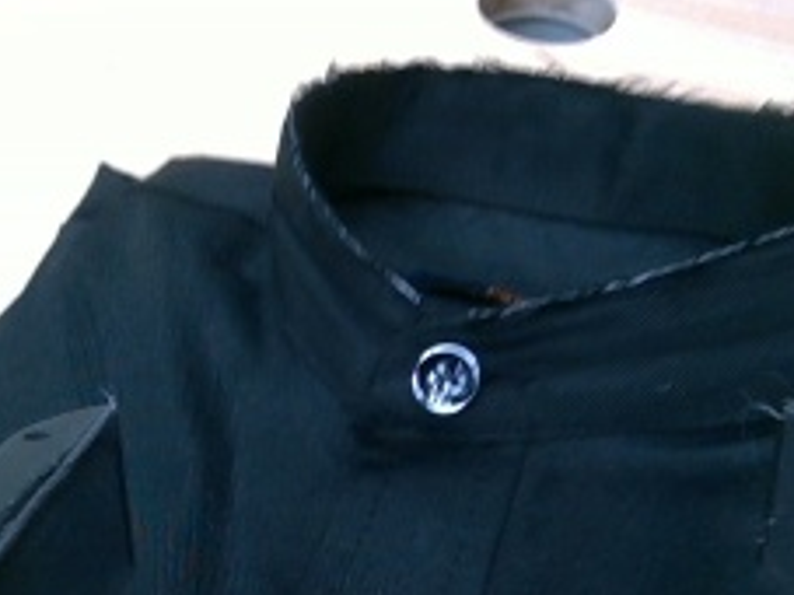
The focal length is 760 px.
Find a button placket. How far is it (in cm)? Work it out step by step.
Position in the image: (442, 383)
Endpoints: (444, 344), (444, 414)
Size in the image = 414 − 344 = 70 px
Actual size ≈ 1.2 cm
Distance = focal length × actual size / size in the image = 760 × 1.2 / 70 = 13.0 cm
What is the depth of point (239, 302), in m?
0.165
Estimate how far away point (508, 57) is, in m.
0.258
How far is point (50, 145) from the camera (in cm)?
23.0
